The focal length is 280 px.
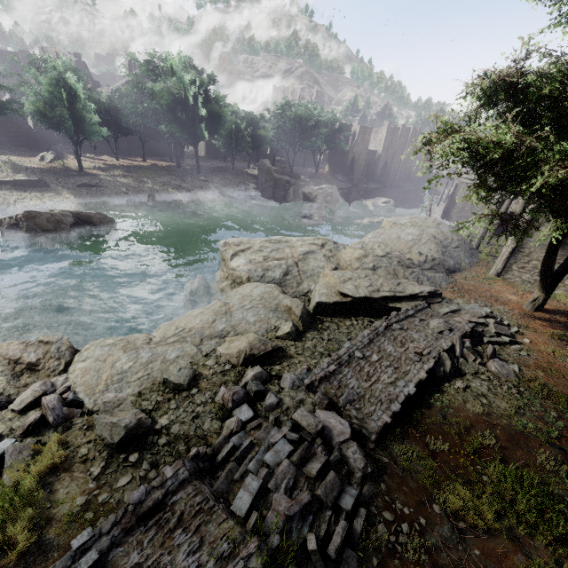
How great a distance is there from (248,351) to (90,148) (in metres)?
46.4

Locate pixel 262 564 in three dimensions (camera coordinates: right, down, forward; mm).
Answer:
(-285, 3686, 3727)

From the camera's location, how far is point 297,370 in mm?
7730

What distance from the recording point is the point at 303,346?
9117mm

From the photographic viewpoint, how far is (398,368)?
777 centimetres

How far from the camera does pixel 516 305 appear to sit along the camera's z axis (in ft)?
45.2

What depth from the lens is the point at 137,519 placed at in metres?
4.07

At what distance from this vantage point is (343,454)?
220 inches

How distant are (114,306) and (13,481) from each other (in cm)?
968

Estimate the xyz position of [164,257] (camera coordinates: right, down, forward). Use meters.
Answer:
(-8.19, -1.80, 19.48)

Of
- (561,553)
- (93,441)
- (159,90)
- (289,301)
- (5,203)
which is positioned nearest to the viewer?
(561,553)

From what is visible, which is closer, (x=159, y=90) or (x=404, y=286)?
(x=404, y=286)

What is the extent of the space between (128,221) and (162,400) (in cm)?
2135

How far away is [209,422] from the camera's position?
6.22 meters

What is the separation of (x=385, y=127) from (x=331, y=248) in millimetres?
61511

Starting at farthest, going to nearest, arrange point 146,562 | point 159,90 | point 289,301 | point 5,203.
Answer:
point 159,90, point 5,203, point 289,301, point 146,562

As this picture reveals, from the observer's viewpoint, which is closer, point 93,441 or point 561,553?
point 561,553

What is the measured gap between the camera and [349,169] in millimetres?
67312

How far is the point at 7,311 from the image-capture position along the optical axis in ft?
39.5

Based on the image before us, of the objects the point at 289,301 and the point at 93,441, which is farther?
the point at 289,301

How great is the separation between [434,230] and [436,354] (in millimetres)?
16160

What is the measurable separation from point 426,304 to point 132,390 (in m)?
10.5

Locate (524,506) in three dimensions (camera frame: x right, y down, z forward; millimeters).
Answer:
(3967, 3660, 4676)
